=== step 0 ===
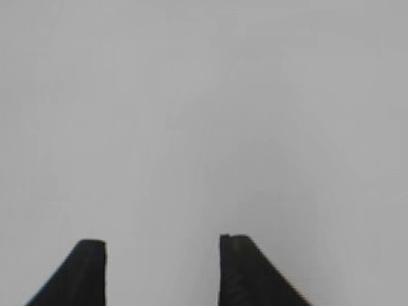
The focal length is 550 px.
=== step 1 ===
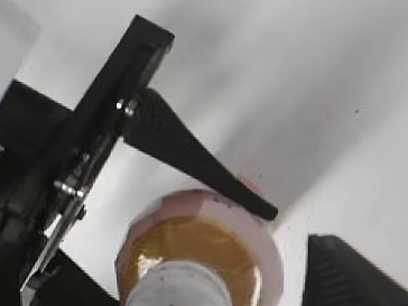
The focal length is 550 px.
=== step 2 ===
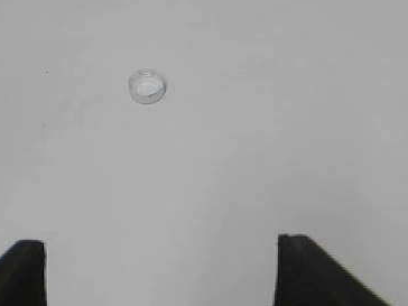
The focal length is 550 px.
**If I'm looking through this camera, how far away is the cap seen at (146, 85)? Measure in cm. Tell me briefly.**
46.9 cm from the camera.

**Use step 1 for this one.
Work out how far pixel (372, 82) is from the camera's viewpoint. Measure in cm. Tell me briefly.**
35.7 cm from the camera.

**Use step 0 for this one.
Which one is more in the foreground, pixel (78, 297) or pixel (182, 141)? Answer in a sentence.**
Pixel (78, 297) is nearer the lens.

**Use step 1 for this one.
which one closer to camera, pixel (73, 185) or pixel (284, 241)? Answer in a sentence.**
Pixel (73, 185) is nearer the lens.

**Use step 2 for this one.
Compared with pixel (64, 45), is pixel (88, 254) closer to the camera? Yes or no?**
Yes.

